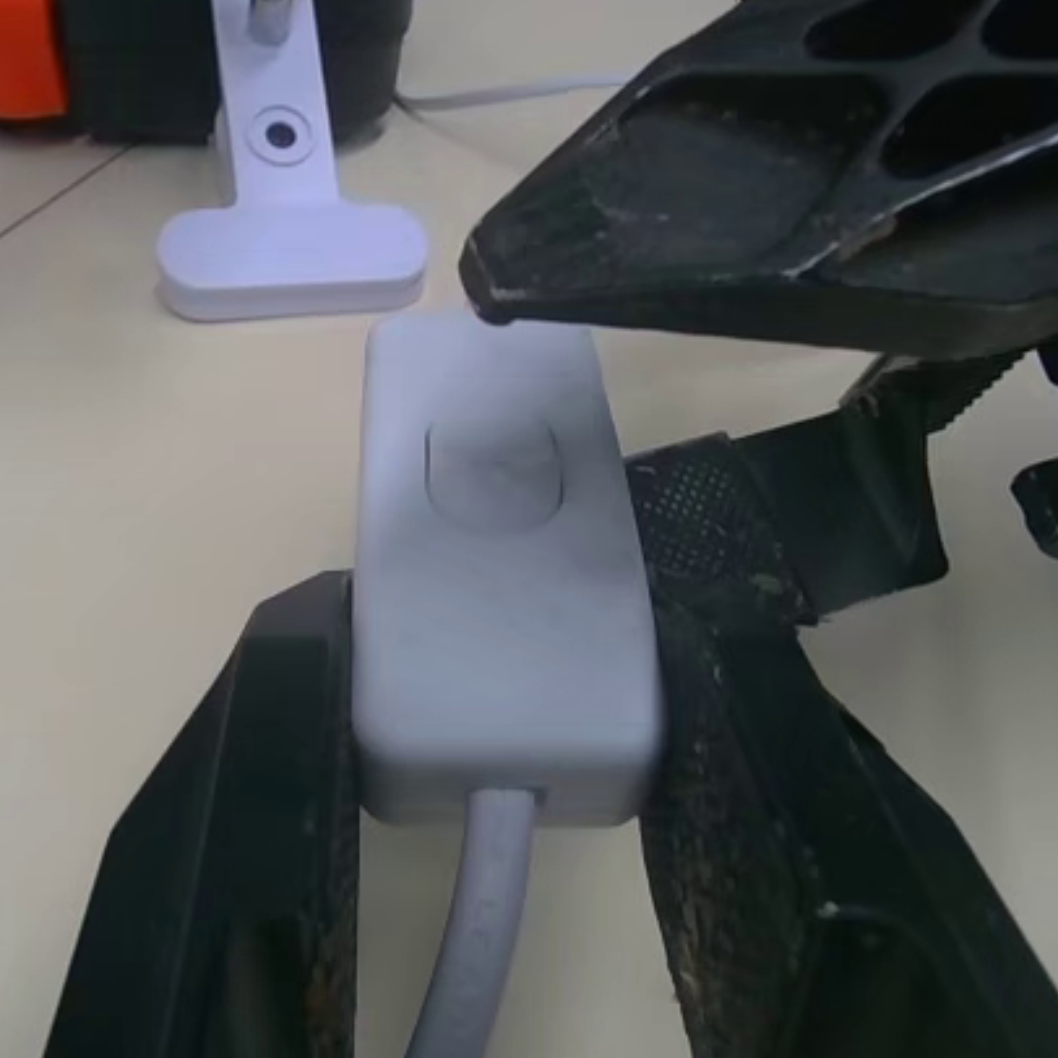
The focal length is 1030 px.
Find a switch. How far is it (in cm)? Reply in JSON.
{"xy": [504, 566], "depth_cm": 8.3}
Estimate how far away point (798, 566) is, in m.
0.126
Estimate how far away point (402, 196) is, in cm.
33.2
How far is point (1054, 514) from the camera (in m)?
0.128
